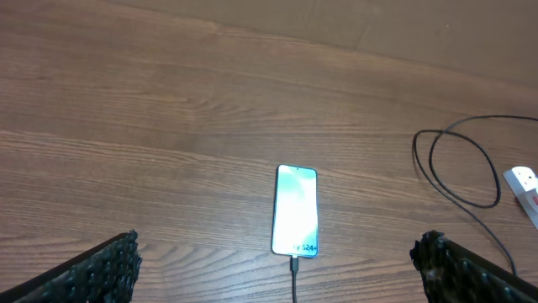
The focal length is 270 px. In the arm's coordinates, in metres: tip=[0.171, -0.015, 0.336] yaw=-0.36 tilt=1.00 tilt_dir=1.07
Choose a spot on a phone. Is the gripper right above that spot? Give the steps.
Phone: at (296, 193)
Spot straight below the gripper: (214, 294)
Gap right in the image ≈ 0.126 m
Gap up in the image ≈ 0.165 m
Image right, in the arm's axes = (cos(yaw), sin(yaw)) = (cos(-0.36), sin(-0.36)) = (0.936, -0.352)
Image up, in the arm's axes = (-sin(yaw), cos(yaw)) = (0.352, 0.936)
Move = gap right · image right + gap up · image up = 0.126 · (0.936, -0.352) + 0.165 · (0.352, 0.936) = (0.176, 0.110) m
Target = tip + move = (0.171, -0.015) + (0.176, 0.110) = (0.347, 0.095) m
Length of the move = √(0.176² + 0.110²) = 0.208 m
Lined up (within 0.02 m)? 0.208 ≥ 0.02, so no
